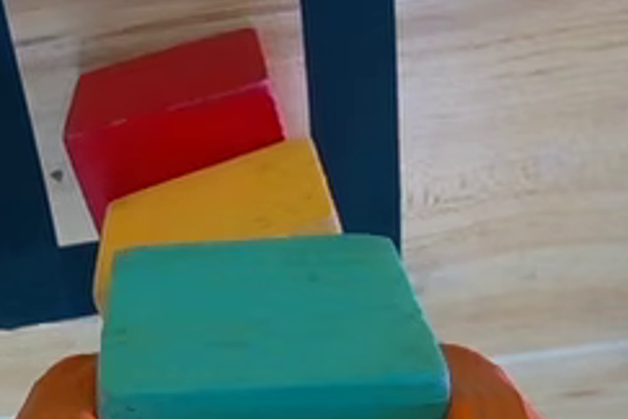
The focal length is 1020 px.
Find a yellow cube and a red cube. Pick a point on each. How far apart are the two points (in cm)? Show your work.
Yellow cube: at (270, 192), depth ≈ 17.3 cm
Red cube: at (156, 117), depth ≈ 18.4 cm
Difference across the image ≈ 2.5 cm
Depth difference = 18.4 - 17.3 = 1.1 cm
Distance = √(difference across the image² + depth difference²) = √(2.5² + 1.1²) = 2.7 cm
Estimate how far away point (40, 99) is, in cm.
22.5
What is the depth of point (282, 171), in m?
0.176
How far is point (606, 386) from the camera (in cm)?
26.8
